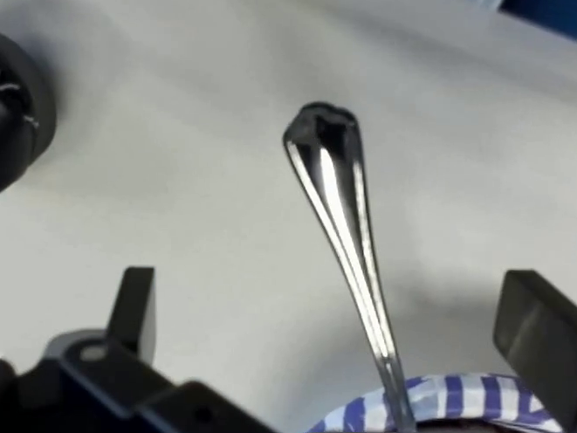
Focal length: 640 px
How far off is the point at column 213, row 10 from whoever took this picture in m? It's roughly 0.227 metres from the lens.
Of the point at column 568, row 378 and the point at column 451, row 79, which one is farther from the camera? That would be the point at column 451, row 79.
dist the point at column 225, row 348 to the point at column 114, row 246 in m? 0.057 metres
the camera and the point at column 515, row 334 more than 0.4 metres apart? no
